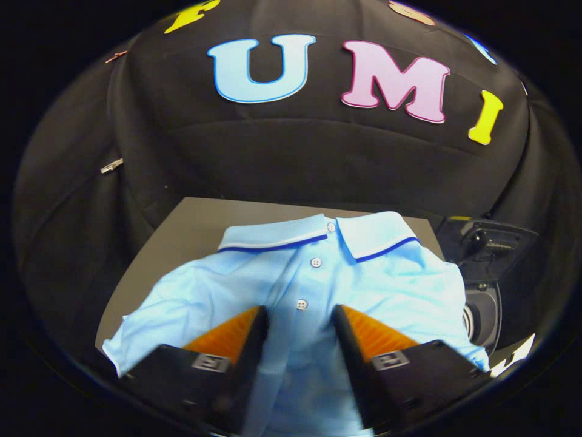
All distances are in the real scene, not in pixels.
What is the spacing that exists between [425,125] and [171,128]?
0.89 metres

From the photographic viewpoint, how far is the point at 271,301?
14.9 cm

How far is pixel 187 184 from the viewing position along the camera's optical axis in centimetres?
75.5

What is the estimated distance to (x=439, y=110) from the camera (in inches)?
16.90

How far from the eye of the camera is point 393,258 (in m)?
0.17

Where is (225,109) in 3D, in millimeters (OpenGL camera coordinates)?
(-215, 400, -521)

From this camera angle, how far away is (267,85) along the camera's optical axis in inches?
18.27

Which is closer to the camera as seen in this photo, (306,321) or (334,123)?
(306,321)

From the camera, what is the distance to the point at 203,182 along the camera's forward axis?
751mm

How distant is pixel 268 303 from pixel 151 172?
33.46 inches

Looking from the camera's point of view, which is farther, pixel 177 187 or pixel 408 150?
pixel 177 187

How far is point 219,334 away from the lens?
0.09 meters

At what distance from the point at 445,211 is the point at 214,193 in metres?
1.06

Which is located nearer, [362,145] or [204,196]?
[362,145]

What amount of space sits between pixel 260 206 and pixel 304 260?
13.7 cm

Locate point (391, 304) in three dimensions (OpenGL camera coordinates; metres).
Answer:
(0.082, -0.080, -0.134)

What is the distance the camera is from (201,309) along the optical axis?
13.7 centimetres
